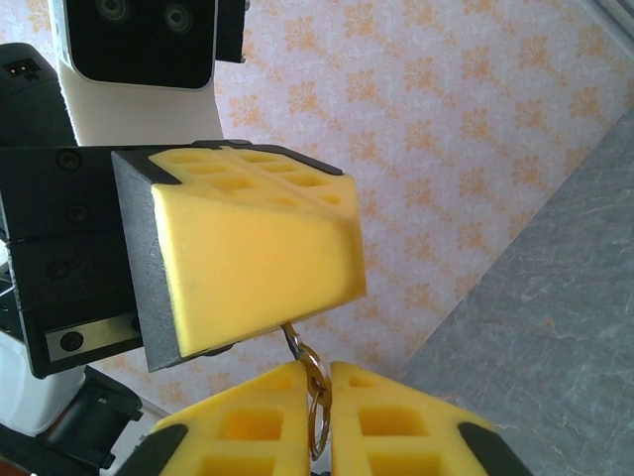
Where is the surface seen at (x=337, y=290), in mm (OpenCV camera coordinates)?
(3, 10, 69)

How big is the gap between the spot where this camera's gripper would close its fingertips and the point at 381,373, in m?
0.688

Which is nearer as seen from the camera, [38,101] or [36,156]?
[36,156]

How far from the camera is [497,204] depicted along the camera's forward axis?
66.9 cm

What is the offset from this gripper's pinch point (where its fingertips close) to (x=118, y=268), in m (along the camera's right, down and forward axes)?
(-0.063, -0.025, 0.025)

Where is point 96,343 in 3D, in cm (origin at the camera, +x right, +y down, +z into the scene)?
(-7.1, 3.4, 12.1)

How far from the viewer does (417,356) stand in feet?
2.125

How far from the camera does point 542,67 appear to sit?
2.041 ft

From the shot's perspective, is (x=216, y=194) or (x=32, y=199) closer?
(x=216, y=194)

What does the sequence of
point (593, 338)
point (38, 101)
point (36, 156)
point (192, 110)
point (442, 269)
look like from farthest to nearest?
point (442, 269), point (593, 338), point (38, 101), point (192, 110), point (36, 156)

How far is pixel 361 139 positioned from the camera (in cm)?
63.2

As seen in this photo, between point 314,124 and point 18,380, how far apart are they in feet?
1.607

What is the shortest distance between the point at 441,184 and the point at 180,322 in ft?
2.080

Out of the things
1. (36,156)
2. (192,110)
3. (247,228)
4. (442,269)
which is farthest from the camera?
(442,269)

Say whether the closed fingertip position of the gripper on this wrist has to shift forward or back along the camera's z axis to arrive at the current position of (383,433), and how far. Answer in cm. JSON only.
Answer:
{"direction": "back", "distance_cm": 2.0}

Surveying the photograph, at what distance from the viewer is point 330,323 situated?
0.702 m

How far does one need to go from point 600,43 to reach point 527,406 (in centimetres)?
57.9

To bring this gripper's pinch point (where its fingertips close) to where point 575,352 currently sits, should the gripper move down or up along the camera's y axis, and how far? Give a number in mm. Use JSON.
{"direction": "down", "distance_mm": 91}

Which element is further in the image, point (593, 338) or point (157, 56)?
point (593, 338)

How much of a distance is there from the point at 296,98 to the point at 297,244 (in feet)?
1.924

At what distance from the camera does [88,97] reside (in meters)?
0.118

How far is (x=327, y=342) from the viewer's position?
0.711m

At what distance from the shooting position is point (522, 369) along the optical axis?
45.5cm

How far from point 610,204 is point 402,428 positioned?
561 millimetres

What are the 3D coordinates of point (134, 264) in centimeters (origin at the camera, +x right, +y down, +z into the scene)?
(-4.6, 0.7, 9.6)

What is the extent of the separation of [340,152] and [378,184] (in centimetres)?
8.5

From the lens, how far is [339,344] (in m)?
0.713
